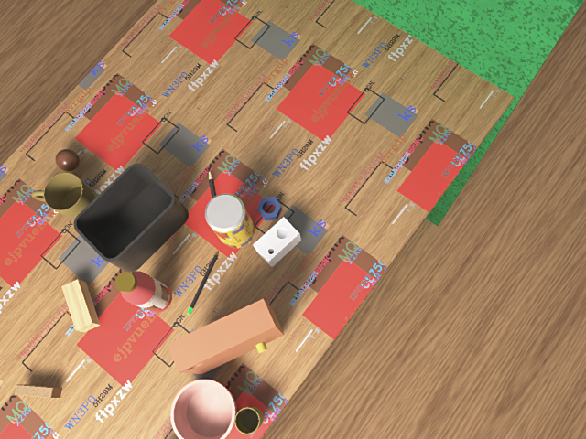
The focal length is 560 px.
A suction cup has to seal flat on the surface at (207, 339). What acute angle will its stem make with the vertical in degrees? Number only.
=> 0
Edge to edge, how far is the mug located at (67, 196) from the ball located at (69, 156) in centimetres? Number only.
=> 3.0
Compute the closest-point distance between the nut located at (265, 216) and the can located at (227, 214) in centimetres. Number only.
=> 2.0
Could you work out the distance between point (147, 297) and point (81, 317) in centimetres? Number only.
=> 16.4
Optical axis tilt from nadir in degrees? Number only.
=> 17
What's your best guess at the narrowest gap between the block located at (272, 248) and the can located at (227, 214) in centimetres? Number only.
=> 2.0
